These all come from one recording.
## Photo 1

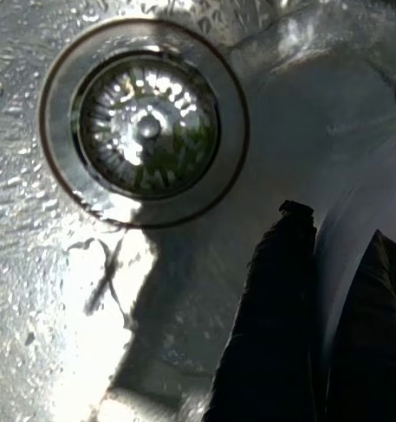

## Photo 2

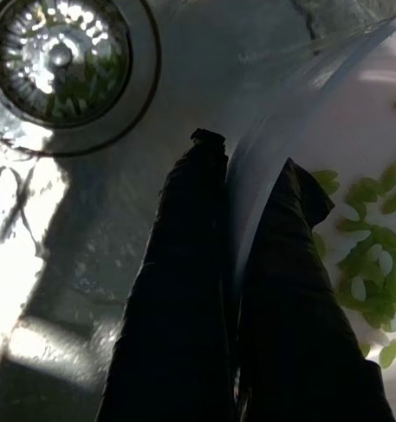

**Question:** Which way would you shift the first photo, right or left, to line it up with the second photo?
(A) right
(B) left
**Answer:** B

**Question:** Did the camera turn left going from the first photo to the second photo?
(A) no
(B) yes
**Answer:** A

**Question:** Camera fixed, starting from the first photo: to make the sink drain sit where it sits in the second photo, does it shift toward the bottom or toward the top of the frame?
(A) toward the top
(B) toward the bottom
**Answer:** A

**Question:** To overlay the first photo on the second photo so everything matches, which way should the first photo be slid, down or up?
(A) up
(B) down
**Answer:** A

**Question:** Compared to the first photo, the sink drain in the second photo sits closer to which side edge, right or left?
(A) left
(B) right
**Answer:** A

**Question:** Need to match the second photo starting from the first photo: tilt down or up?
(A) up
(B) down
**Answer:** B

